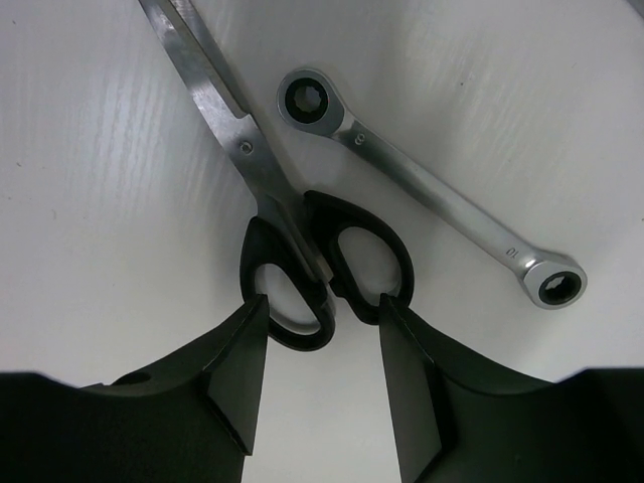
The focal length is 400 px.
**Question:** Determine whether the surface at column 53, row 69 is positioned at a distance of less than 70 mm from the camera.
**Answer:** no

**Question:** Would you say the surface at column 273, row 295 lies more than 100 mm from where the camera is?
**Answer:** yes

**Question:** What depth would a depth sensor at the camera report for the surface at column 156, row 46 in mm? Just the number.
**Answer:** 122

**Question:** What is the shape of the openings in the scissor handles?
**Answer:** The openings are elongated, rounded loops.

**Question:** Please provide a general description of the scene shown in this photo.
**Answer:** A pair of scissors with black handles and a metal double-ended wrench lie on a plain, pale surface. Two black gripper fingers extend into view from the bottom of the photo, with their tips near the scissor handles.

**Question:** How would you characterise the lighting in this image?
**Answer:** Rather dim, with soft shadows.

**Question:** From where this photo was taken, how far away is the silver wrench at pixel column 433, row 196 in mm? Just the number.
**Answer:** 139

